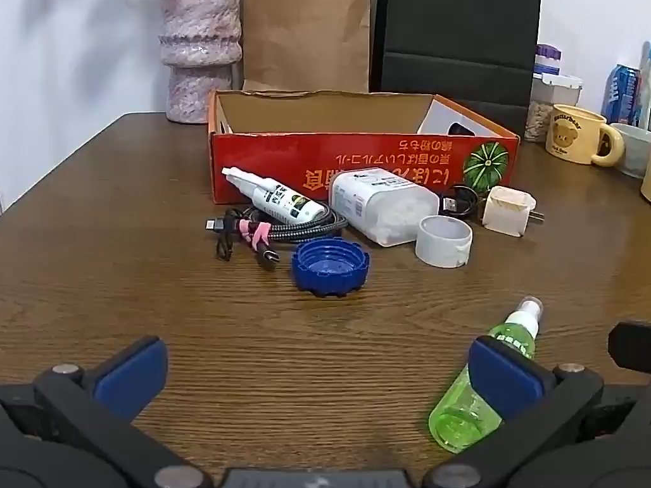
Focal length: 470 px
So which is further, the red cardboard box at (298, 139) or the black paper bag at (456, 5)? black paper bag
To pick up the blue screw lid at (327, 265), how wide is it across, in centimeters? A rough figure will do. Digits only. 5
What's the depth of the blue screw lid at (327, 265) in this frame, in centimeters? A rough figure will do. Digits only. 33
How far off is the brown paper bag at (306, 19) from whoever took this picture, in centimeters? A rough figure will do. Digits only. 70
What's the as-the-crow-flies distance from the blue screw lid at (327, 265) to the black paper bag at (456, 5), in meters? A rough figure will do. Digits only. 0.52
